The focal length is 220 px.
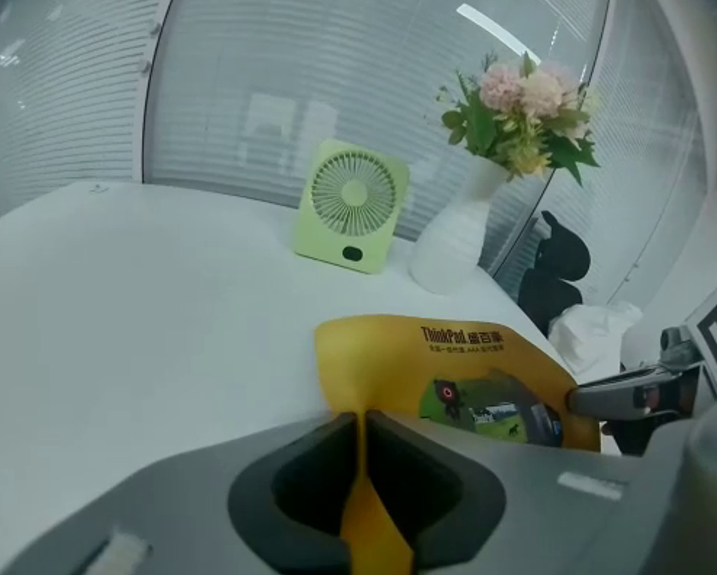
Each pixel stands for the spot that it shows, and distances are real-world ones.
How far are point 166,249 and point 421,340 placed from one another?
303 millimetres

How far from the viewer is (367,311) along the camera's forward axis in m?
0.23

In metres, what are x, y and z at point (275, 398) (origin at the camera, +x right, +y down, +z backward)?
(-0.056, 0.072, -0.129)

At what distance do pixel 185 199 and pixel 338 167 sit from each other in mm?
314

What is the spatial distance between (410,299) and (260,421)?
22.3cm

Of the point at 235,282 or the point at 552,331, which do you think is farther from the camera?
the point at 552,331

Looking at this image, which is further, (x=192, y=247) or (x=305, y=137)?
(x=305, y=137)

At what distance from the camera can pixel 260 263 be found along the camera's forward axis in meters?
0.25

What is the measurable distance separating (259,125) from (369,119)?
235 millimetres

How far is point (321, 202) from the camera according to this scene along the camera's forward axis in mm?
277

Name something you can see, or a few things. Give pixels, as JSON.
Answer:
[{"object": "yellow sheet", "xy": [372, 507]}]

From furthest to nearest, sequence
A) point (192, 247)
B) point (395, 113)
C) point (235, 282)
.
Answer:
point (395, 113)
point (192, 247)
point (235, 282)

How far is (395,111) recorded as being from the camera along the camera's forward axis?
406 mm

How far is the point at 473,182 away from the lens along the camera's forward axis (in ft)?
0.85

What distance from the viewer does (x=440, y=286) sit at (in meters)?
0.32

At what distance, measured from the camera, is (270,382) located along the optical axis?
0.451 ft

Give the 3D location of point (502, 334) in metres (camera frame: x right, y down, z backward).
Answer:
(0.145, 0.046, -0.191)

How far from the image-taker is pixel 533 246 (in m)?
0.62
